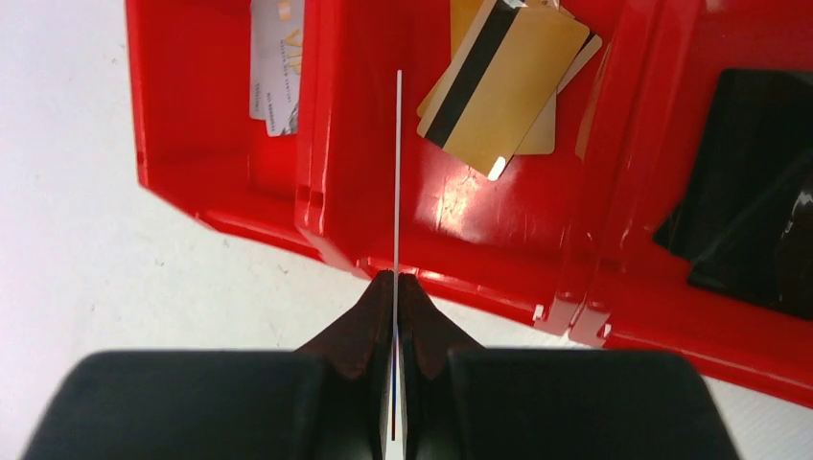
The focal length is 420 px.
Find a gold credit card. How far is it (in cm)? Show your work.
Pixel: (523, 40)
Endpoints: (455, 52), (544, 106)
Size in pixels = √((544 − 455)² + (106 − 52)²) = 104 px
Real size ≈ 5.5 cm
Distance from the camera = focal length × real size / size in pixels = 420 × 5.5 / 104 = 22.2 cm
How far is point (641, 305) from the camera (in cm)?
19.5
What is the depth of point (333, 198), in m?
0.190
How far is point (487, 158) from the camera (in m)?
0.227
